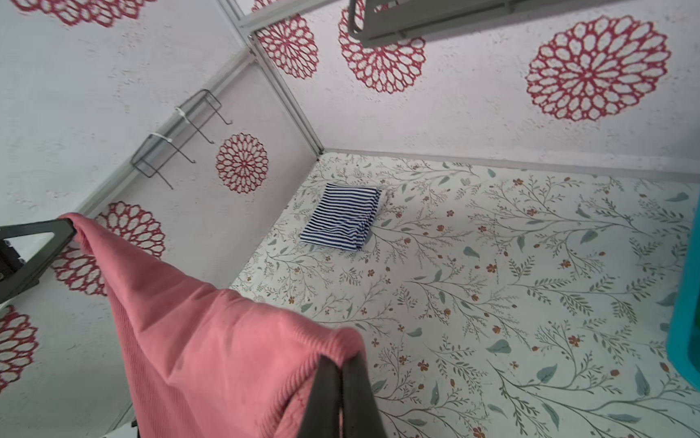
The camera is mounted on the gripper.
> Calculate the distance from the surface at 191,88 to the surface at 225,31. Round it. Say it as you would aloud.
Seventeen centimetres.
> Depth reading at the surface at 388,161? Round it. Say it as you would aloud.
Seventy-nine centimetres.
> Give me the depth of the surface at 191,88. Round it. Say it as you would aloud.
Sixty-seven centimetres.
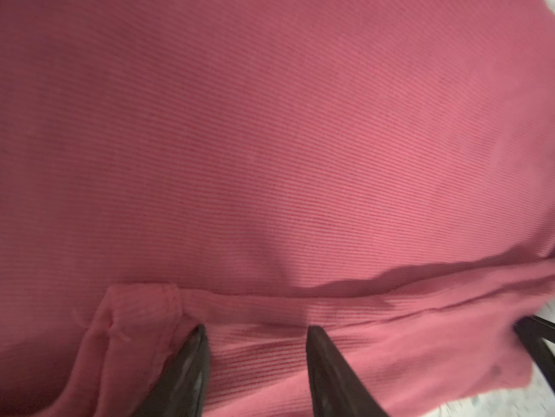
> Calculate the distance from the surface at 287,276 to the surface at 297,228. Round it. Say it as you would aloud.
Two centimetres.
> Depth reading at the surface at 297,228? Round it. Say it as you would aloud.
Ten centimetres.
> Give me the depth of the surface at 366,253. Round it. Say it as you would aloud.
Eleven centimetres.
